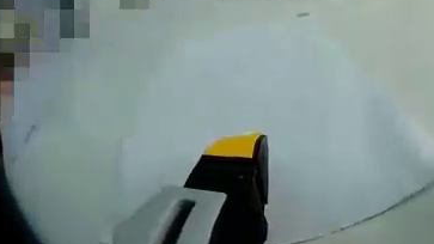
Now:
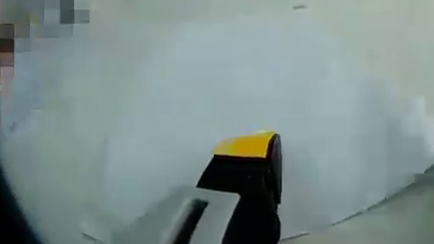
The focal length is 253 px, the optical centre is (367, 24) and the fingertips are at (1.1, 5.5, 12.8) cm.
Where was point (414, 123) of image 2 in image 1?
[412, 130]
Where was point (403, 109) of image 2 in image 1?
[402, 116]
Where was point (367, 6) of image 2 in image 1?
[368, 10]
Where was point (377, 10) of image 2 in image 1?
[377, 14]
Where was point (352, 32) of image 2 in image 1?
[354, 39]
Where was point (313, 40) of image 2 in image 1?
[317, 47]
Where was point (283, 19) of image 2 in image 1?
[285, 25]
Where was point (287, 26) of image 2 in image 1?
[288, 32]
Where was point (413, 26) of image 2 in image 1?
[413, 30]
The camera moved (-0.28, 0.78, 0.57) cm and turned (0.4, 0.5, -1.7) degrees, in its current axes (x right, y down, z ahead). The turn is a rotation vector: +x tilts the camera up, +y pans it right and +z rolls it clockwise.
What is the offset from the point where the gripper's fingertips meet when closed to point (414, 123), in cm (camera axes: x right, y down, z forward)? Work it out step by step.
In image 1: (412, 130)
Lens distortion: small
Without the rotation = (412, 130) rotated by (-0.4, -0.5, 1.7) degrees = (407, 133)
Shift in y = 133 - 123 = 10 px
Pixels from centre = 133 - 24 = 109 px
Depth = (focal length · move down - pixels from centre · move ahead) / shift = (253 · 0.78 - 109 · 0.57) / 10 = (197.34 - 62.13) / 10 = 135.21 / 10 = 13.5 cm
Right of the camera ≈ 2.6 cm
Down from the camera ≈ 5.7 cm
From the fingertips = (right, down, depth) - fingertips = (2.6, 5.7, 13.5) - (1.1, 5.5, 12.8) = (1.5, 0.2, 0.7) cm
Between the fingers? maybe
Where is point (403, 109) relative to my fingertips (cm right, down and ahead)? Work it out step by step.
In image 1: (402, 116)
Lens distortion: small
Without the rotation = (402, 116) rotated by (-0.4, -0.5, 1.7) degrees = (397, 119)
Shift in y = 119 - 109 = 10 px
Pixels from centre = 119 - 24 = 95 px
Depth = (focal length · move down - pixels from centre · move ahead) / shift = (253 · 0.78 - 95 · 0.57) / 10 = (197.34 - 54.15) / 10 = 143.19 / 10 = 14.3 cm
Right of the camera ≈ 2.1 cm
Down from the camera ≈ 5.0 cm
From the fingertips = (right, down, depth) - fingertips = (2.1, 5.0, 14.3) - (1.1, 5.5, 12.8) = (1.0, -0.5, 1.5) cm
Between the fingers? no
